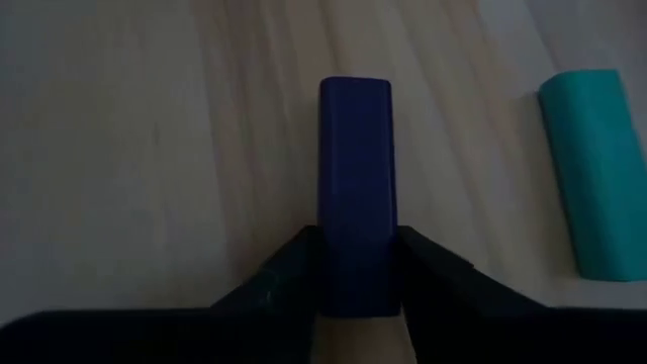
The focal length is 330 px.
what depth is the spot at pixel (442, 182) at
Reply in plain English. I'd say 10.9 cm.
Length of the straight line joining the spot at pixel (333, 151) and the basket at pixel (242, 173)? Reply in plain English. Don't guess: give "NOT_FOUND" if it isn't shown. NOT_FOUND
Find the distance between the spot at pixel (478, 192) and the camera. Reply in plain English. That's 11.0 cm.
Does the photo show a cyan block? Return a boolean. True
